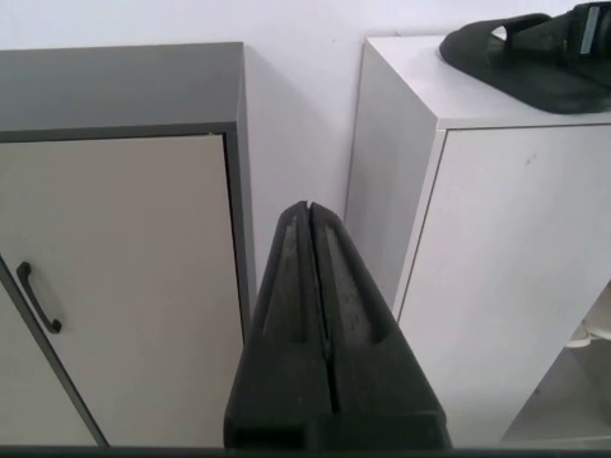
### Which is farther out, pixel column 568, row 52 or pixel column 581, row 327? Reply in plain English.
Of pixel column 568, row 52 and pixel column 581, row 327, the camera is farther from pixel column 581, row 327.

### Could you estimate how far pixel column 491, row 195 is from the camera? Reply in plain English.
Along the camera's viewing axis, pixel column 491, row 195 is 17.8 in out.

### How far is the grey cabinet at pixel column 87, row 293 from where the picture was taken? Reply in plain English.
The estimated depth of the grey cabinet at pixel column 87, row 293 from the camera is 18.4 in.

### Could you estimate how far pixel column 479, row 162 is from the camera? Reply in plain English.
Seen from the camera, pixel column 479, row 162 lies at a depth of 16.7 in.

